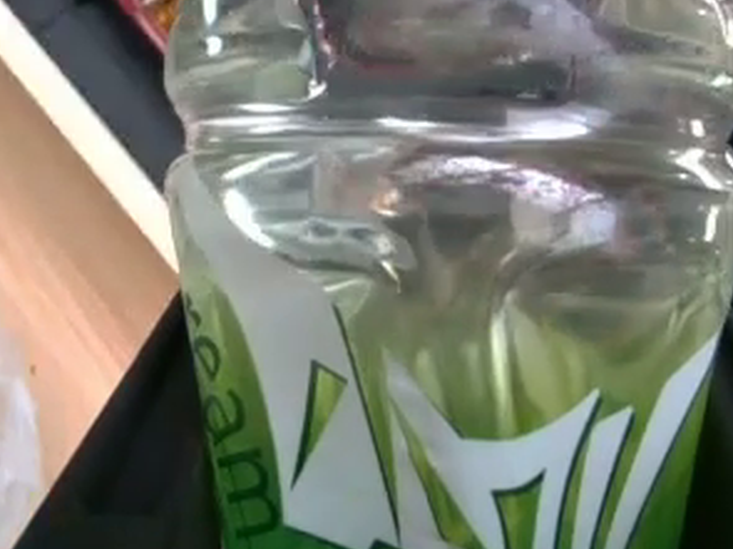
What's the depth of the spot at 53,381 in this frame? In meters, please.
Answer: about 0.489 meters
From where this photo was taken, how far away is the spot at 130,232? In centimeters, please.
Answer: about 49.9 centimeters
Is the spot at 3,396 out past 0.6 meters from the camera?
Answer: nope
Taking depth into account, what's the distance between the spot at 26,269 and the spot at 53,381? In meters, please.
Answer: about 0.070 meters
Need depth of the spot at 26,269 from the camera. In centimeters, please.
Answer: about 49.7 centimeters
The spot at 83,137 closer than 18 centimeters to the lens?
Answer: nope
